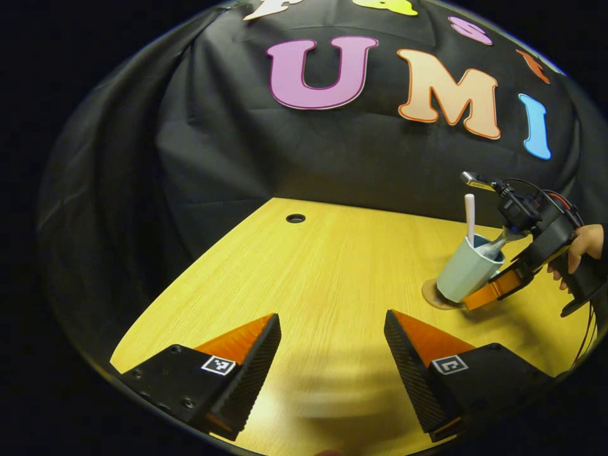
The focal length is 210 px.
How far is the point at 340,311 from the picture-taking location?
28.6cm

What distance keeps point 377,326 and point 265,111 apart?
656 mm

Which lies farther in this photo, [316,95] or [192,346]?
[316,95]

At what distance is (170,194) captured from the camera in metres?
0.67

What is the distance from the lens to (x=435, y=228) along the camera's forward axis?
0.50 meters

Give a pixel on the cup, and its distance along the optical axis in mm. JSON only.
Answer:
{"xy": [465, 273], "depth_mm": 232}

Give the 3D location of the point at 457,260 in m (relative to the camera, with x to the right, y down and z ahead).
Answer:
(0.242, 0.059, 0.251)

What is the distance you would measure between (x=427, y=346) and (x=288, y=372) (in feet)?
0.65

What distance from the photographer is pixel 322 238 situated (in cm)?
48.0

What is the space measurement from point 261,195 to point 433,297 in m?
0.60

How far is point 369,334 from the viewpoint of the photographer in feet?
0.78

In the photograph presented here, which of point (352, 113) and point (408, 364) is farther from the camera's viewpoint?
point (352, 113)

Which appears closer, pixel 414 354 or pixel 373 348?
pixel 414 354

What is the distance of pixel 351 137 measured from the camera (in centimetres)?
49.8

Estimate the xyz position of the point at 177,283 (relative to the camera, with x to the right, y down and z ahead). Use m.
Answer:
(-0.263, 0.123, 0.342)

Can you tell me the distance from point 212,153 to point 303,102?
351mm

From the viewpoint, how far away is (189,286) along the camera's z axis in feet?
1.10

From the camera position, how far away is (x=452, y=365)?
0.05 metres
